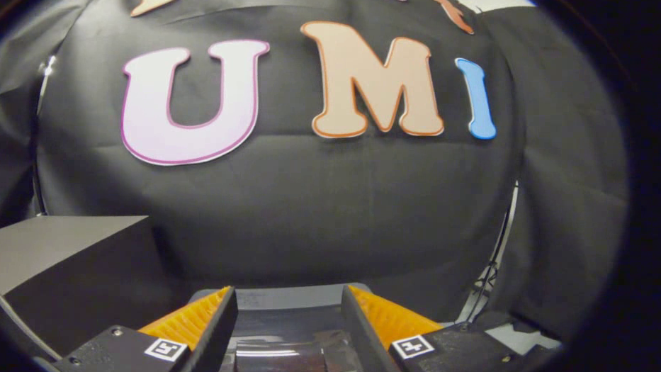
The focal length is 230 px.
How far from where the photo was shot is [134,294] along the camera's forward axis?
0.193 m

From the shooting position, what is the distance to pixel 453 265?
59.6cm

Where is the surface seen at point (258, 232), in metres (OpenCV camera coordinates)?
(-0.129, 0.096, 0.402)

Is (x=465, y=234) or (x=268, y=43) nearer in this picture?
(x=268, y=43)

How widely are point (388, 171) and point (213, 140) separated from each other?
0.341 m

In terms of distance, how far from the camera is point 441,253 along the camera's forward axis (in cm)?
55.5

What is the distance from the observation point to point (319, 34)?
0.371 metres

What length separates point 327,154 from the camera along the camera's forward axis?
424mm

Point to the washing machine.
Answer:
[283, 358]

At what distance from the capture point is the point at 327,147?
0.423 m

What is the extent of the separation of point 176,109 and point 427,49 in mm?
597

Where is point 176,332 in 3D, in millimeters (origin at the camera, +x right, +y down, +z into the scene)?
(-67, 77, 67)

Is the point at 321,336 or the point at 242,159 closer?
the point at 321,336

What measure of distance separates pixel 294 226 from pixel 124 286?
31.3cm

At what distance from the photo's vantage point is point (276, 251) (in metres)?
0.419

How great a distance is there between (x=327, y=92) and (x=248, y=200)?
266 mm

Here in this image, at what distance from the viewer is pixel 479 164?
0.574 metres

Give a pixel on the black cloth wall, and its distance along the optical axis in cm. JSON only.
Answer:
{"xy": [290, 217], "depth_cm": 41.5}

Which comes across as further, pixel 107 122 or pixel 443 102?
pixel 443 102
